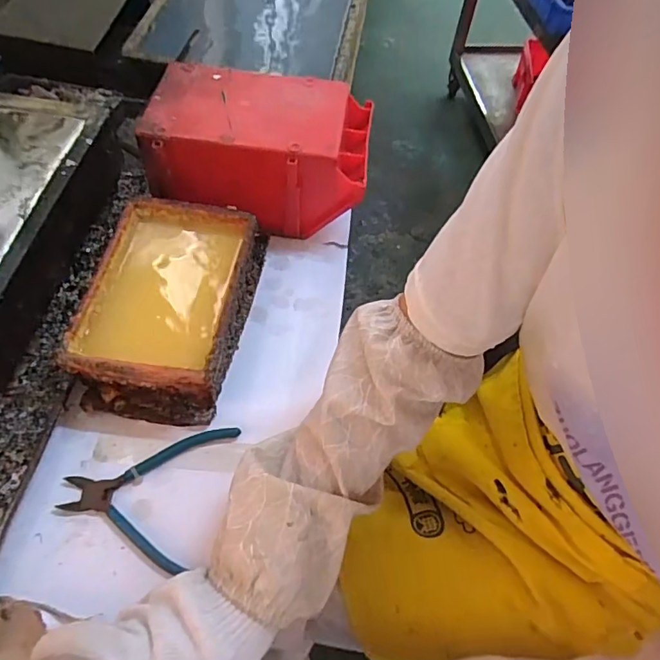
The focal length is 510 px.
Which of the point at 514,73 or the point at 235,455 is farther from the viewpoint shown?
the point at 514,73

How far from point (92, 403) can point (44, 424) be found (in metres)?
0.04

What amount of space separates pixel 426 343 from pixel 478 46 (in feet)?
7.04

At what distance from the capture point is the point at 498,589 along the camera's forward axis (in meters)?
0.41

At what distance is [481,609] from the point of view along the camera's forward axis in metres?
0.41

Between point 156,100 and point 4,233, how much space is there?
0.20 metres

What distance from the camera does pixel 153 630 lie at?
0.32 m

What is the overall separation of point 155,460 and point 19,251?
224 mm

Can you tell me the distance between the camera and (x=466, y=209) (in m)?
0.30

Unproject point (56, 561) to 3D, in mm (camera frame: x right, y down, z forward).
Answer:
(-214, 181, 402)

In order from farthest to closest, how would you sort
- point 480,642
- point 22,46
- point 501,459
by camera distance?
point 22,46 → point 501,459 → point 480,642

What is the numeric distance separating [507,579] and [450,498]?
0.08 meters

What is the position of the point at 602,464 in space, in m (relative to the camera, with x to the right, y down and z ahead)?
(0.162, 0.080, 0.305)

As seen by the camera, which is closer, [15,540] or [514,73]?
[15,540]

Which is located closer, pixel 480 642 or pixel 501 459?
pixel 480 642

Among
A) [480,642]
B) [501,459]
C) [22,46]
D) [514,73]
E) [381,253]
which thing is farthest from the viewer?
[514,73]

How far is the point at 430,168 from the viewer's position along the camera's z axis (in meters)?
1.79

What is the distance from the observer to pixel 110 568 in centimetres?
40.1

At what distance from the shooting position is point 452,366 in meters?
0.36

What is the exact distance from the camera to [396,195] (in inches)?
68.47

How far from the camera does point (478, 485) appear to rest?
46.0cm

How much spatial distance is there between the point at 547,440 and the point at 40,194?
51.6cm

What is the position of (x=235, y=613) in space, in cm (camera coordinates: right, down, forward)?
(-6.1, 18.3, 33.2)
